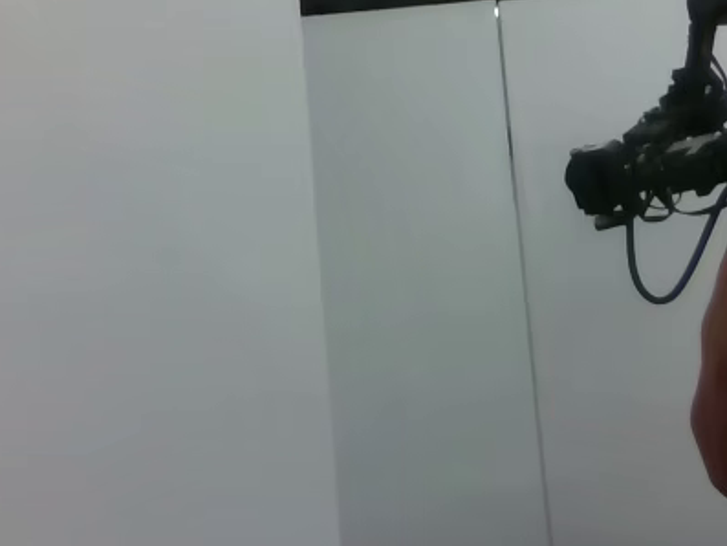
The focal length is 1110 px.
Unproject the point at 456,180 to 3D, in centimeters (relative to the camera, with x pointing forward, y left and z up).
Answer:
(132.5, -11.0, 11.0)

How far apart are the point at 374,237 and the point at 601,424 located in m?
0.336

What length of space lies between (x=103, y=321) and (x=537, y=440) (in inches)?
25.03

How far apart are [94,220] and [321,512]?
27.2cm

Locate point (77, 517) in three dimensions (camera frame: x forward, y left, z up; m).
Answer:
(0.780, 0.201, -0.173)

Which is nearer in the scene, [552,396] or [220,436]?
[220,436]

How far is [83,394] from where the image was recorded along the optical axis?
0.795 metres

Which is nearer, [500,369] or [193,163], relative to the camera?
[193,163]

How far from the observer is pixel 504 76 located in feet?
4.428

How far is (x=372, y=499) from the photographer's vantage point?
1260mm

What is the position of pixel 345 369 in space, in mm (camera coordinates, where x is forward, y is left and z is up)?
(1279, 21, -111)

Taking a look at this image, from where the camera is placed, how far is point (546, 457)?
50.52 inches

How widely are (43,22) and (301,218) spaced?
0.244 metres

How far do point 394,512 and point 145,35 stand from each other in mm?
644

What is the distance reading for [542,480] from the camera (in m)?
1.278

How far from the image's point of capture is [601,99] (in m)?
1.356

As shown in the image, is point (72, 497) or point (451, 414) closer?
point (72, 497)

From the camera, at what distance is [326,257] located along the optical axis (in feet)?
4.258

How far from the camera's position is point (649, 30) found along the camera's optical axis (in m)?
1.380

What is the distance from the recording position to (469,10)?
1.369 m

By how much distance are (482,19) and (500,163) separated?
183 millimetres
